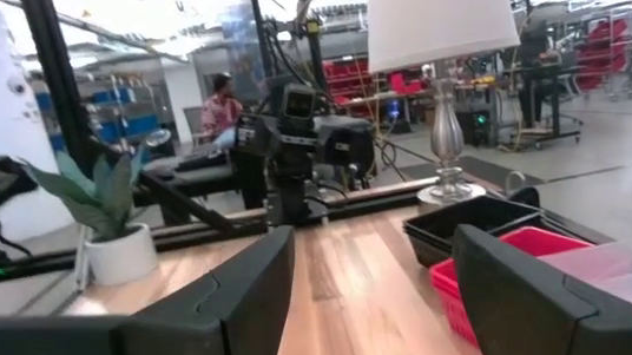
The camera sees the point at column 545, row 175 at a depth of 10.4 ft.
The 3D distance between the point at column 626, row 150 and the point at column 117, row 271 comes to 14.7 ft.
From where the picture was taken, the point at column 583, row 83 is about 15.0 ft away.
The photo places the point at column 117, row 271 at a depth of 2.1 ft.
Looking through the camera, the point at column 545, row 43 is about 14.6 ft away.
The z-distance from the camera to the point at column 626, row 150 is 11.6 ft.
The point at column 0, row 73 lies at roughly 11.8 ft from the camera.
